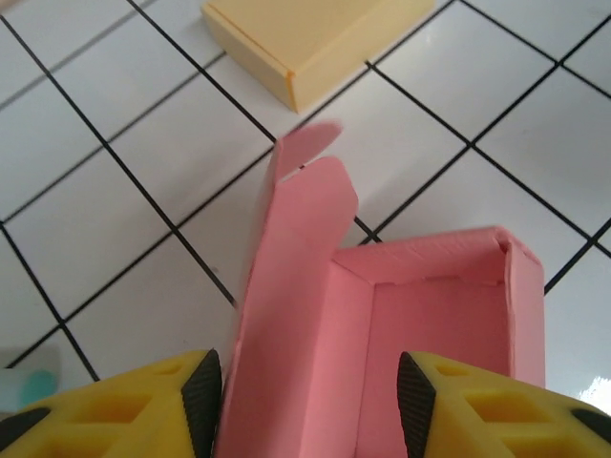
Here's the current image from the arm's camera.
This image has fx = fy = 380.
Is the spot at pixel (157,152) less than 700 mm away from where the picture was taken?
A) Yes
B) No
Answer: A)
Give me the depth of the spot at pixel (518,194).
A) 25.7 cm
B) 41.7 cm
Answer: A)
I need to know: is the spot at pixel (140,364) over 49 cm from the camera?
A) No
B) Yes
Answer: A)
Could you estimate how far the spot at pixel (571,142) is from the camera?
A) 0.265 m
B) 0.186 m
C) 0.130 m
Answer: A)
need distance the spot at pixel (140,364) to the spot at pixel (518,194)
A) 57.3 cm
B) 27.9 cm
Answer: B)
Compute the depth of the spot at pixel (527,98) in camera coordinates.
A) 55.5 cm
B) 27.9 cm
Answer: B)
